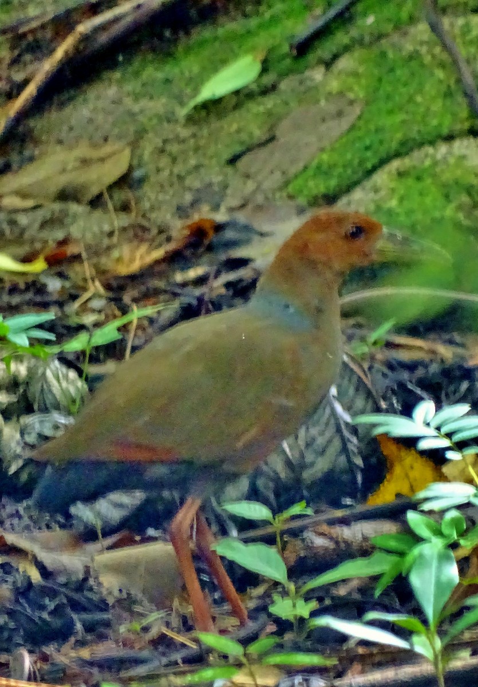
Compute the real length of the green leaf seen at (104,331). Round it. approximately 4 in
What's the length of the vector from the fallen leaf seen at (298,141) to the bird seen at (217,394)? Round it. approximately 14 in
Determine whether the fallen leaf seen at (298,141) is wider than 0.7 in. Reply YES or NO. YES
Distance from camera: which is greater, the fallen leaf seen at (298,141) or the bird? the fallen leaf
